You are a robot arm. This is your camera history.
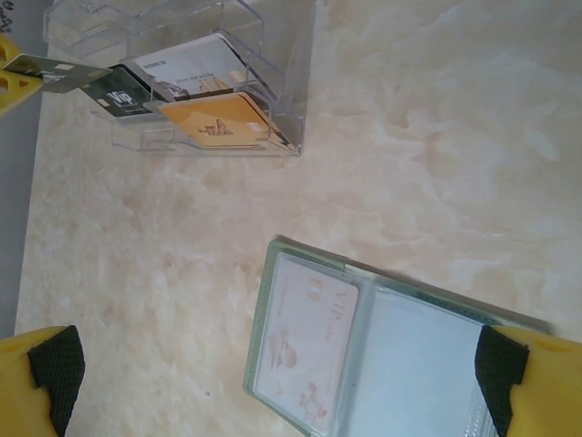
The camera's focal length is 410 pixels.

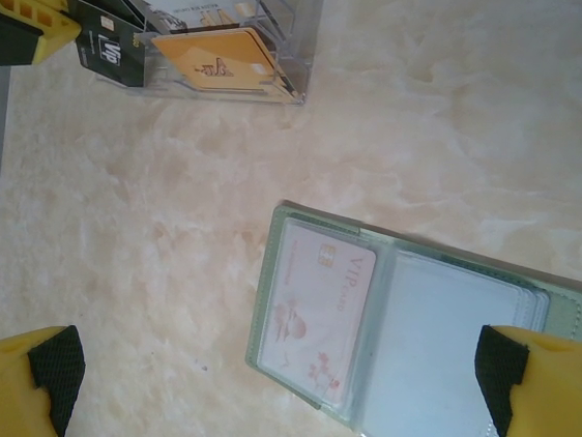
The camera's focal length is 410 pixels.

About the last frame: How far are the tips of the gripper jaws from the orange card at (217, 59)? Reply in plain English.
Distance from the fingertips to the orange card at (217, 59): 0.191 meters.
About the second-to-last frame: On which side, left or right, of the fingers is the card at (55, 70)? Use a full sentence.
Compared with the jaws, the card at (55, 70) is off to the left.
